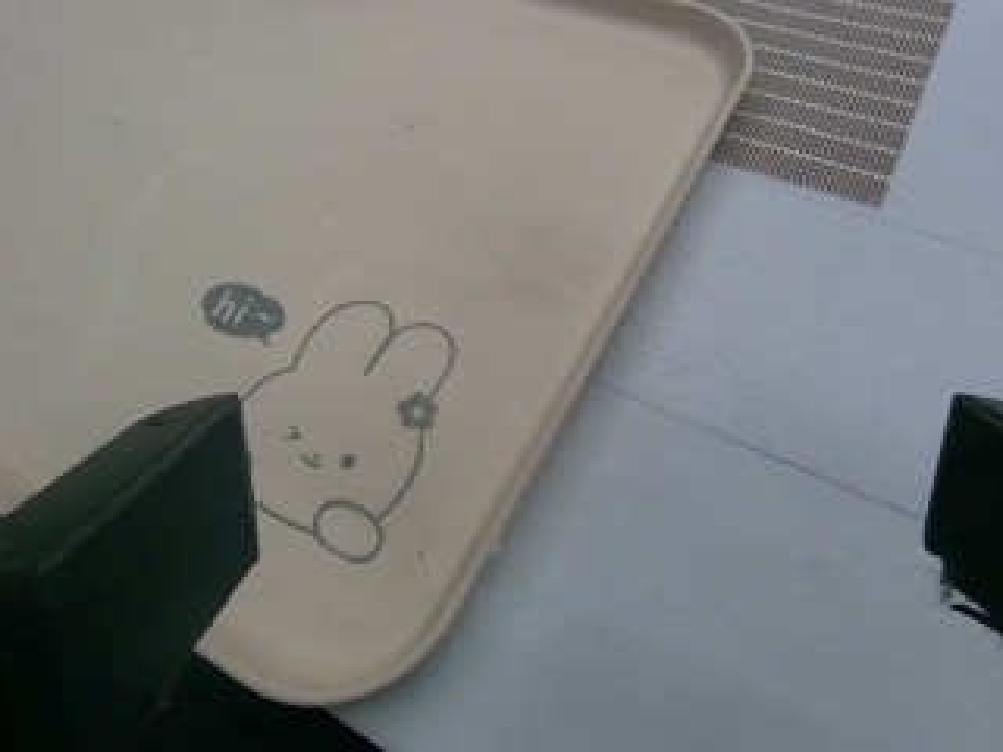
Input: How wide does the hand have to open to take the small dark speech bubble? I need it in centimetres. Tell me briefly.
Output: Something like 1.8 centimeters.
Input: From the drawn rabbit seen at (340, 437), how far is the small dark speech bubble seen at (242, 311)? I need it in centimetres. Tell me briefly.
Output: About 6.0 centimeters apart.
